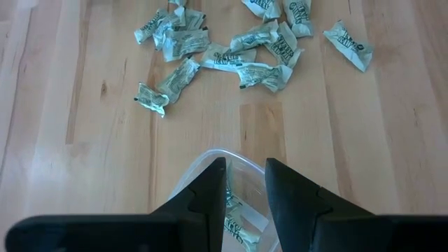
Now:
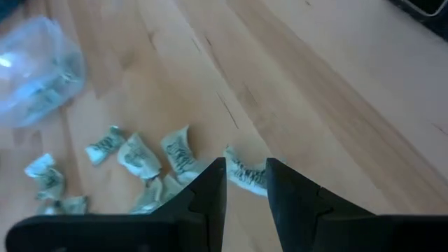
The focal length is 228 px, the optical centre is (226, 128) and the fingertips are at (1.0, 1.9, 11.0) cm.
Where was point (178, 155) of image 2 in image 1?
[300, 10]
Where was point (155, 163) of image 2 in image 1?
[278, 10]
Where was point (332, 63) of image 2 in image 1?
out of view
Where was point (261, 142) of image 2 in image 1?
[364, 30]
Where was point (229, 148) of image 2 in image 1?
[341, 22]
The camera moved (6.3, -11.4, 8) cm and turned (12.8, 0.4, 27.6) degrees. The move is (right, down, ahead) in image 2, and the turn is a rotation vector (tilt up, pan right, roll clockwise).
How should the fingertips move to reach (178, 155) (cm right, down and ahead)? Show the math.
Match in image 1: (300, 10)
Lens distortion: small
With the camera's turn undone = (300, 10) rotated by (-12.8, -0.4, -27.6) degrees = (246, 49)
Shift in y = 49 − 155 = -106 px
Pixels from centre = 49 − 128 = -79 px
Depth = (focal length × move down − pixels from centre × move ahead) / shift = (228 × (-11.4) − (-79) × 8) / (-106) = (-2599.2 − (-632)) / (-106) = -1967.2 / (-106) = 18.6 cm
Right of the camera = (x − centre x) × depth / focal length = (178 − 226) × 18.6 / 228 = -3.9 cm
Down from the camera = (y − centre y) × depth / focal length = (155 − 128) × 18.6 / 228 = 2.2 cm
Offset = (right, down, depth) − fingertips = (-3.9, 2.2, 18.6) − (1.0, 1.9, 11.0) = (-4.9, 0.3, 7.6) cm
Between the fingers? no
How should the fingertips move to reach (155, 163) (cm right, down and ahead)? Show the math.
Match in image 1: (278, 10)
Lens distortion: small
With the camera's turn undone = (278, 10) rotated by (-12.8, -0.4, -27.6) degrees = (228, 58)
Shift in y = 58 − 163 = -105 px
Pixels from centre = 58 − 128 = -70 px
Depth = (focal length × move down − pixels from centre × move ahead) / shift = (228 × (-11.4) − (-70) × 8) / (-105) = (-2599.2 − (-560)) / (-105) = -2039.2 / (-105) = 19.4 cm
Right of the camera = (x − centre x) × depth / focal length = (155 − 226) × 19.4 / 228 = -6.0 cm
Down from the camera = (y − centre y) × depth / focal length = (163 − 128) × 19.4 / 228 = 3.0 cm
Offset = (right, down, depth) − fingertips = (-6.0, 3.0, 19.4) − (1.0, 1.9, 11.0) = (-7.0, 1.1, 8.4) cm
Between the fingers? no
